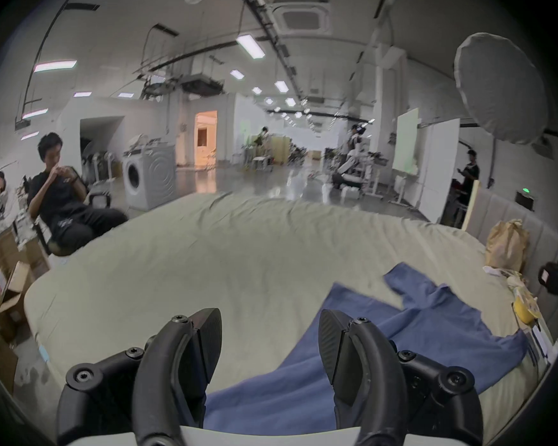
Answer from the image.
Does the gap between the lens and the spot at pixel <245, 267> exceed 60 centimeters? True or false?

false

If I'm looking through this camera, how far away is the spot at pixel <346, 279>? Tell me briefly.

About 43.4 centimeters from the camera.

Work out how far the spot at pixel <318, 199> is from the camera's viewpoint. Tell me briefly.

Depth: 320.6 centimeters.

Which one's nearer, the spot at pixel <320, 281> or the spot at pixel <341, 302>? Tell me briefly.

Should be the spot at pixel <341, 302>.

How far away from the viewer does the spot at pixel <226, 103> sit? Answer in a sentence.

It's about 585.1 centimeters away.

